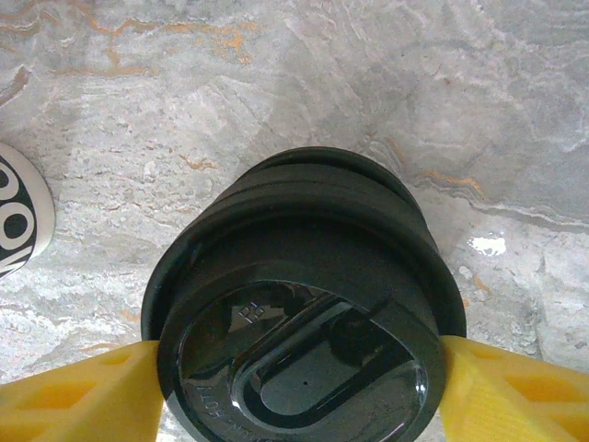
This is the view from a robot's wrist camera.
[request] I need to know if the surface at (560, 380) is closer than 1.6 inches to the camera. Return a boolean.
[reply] False
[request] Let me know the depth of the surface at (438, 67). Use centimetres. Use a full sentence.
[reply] From the lens, the surface at (438, 67) is about 12.1 centimetres away.
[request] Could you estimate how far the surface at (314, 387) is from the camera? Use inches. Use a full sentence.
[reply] The camera sees the surface at (314, 387) at a depth of 3.5 inches.
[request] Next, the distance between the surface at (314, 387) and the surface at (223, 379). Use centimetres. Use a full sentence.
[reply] The straight-line distance between the surface at (314, 387) and the surface at (223, 379) is 2.3 centimetres.
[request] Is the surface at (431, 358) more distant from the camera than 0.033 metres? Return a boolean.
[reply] True
